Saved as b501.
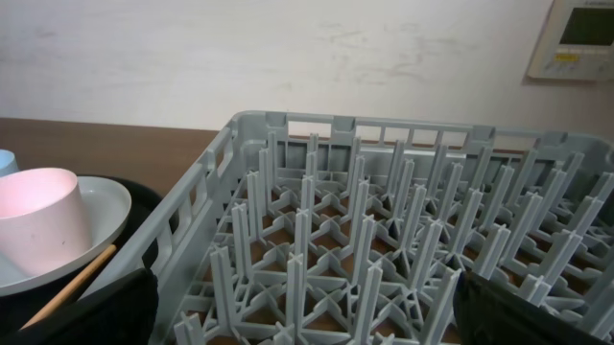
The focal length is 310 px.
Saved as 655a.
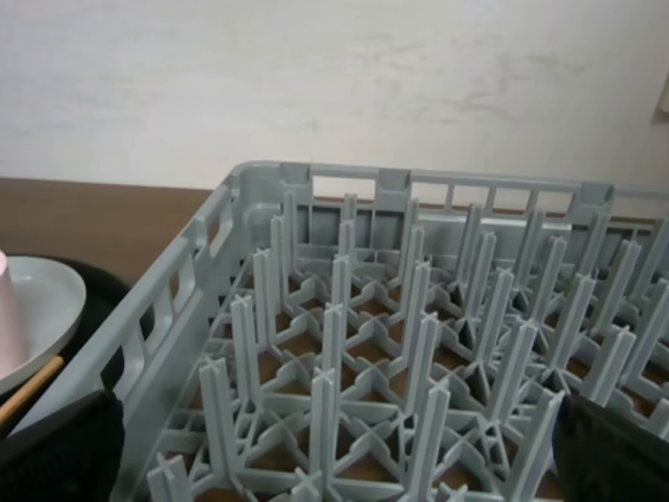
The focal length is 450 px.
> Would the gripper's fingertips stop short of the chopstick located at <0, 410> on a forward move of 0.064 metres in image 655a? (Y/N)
Y
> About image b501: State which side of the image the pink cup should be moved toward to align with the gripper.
right
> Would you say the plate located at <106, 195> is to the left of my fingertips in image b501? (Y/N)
Y
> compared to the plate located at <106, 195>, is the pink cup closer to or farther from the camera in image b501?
closer
